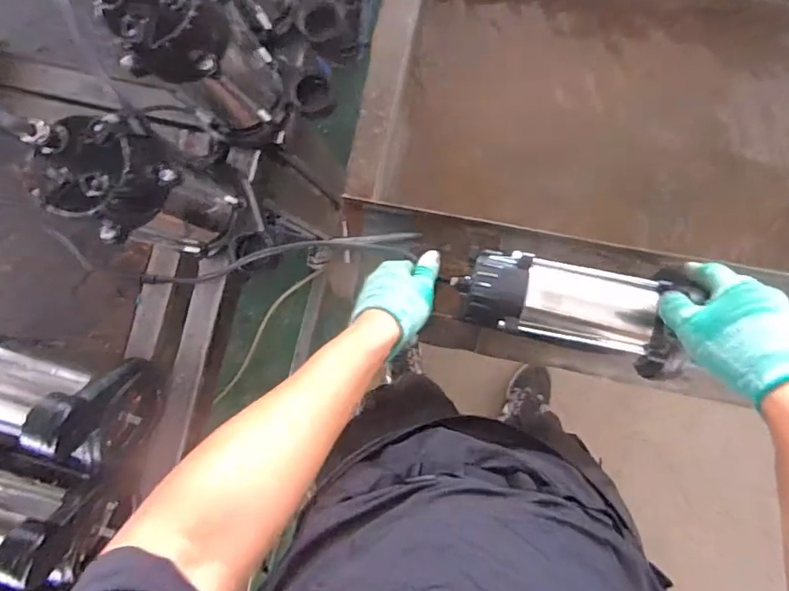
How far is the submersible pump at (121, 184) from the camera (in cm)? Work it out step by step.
Edge pixels: (35, 135), (226, 239)
Actual size ≈ 22.4 cm
Apparent size = √((226 - 35)² + (239 - 135)²) = 217 px
Focal length ≈ 510 px
Depth = focal length · actual size / apparent size = 510 · 22.4 / 217 = 52.6 cm
